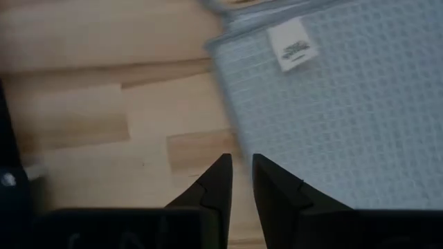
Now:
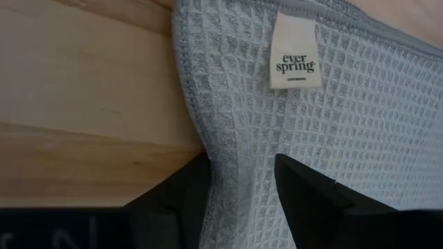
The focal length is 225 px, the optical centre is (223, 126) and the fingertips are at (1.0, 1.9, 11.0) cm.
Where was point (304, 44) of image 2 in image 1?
[295, 34]
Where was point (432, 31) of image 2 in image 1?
out of view
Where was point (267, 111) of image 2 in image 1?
[291, 86]
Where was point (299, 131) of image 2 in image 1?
[325, 90]
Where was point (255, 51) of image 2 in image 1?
[264, 56]
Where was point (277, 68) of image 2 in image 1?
[283, 57]
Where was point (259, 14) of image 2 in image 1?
[255, 36]
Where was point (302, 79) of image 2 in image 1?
[302, 56]
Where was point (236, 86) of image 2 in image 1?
[258, 82]
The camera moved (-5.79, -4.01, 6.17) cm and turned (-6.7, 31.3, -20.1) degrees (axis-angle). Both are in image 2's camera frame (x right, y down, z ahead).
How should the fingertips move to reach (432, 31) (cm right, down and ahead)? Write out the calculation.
Same point in image 1: out of view, so can't triangulate
Estimated depth: about 13.1 cm
Right of the camera = (x - centre x) * depth / focal length = (432 - 223) * 13.1 / 225 = 12.2 cm
Down from the camera = (y - centre y) * depth / focal length = (31 - 126) * 13.1 / 225 = -5.5 cm
Offset = (right, down, depth) - fingertips = (12.2, -5.5, 13.1) - (1.0, 1.9, 11.0) = (11.2, -7.4, 2.1) cm
If I closed now, would that point be between the fingertips? no
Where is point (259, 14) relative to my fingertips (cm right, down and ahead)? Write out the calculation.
Same point in image 1: (255, 36)
Lens distortion: small
With the camera's turn undone = (255, 36) rotated by (6.7, -31.3, 20.1) degrees = (166, -5)
Shift in x = 166 - 259 = -93 px
Pixels from centre = 166 - 223 = -57 px
Depth = (focal length * move right - pixels from centre * move ahead) / shift = (225 * (-5.79) - (-57) * 6.17) / (-93) = (-1302.75 - (-351.69)) / (-93) = -951.06 / (-93) = 10.2 cm
Right of the camera = (x - centre x) * depth / focal length = (259 - 223) * 10.2 / 225 = 1.6 cm
Down from the camera = (y - centre y) * depth / focal length = (14 - 126) * 10.2 / 225 = -5.1 cm
Offset = (right, down, depth) - fingertips = (1.6, -5.1, 10.2) - (1.0, 1.9, 11.0) = (0.6, -7.0, -0.8) cm
If I closed now, would that point be between the fingertips? no
